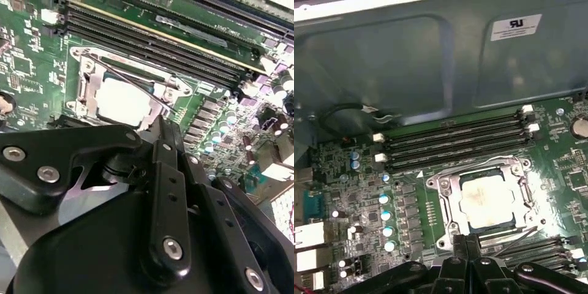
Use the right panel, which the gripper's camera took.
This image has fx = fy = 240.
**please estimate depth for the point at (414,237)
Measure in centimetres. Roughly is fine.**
~22 centimetres

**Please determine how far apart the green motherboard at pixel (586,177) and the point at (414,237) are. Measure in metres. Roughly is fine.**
~0.18 metres

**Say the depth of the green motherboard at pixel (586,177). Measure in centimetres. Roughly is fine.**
~23 centimetres

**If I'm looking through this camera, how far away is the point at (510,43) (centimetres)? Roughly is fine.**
~17 centimetres

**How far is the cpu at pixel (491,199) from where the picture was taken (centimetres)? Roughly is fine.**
~22 centimetres

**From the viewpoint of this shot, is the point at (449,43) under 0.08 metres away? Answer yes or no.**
no

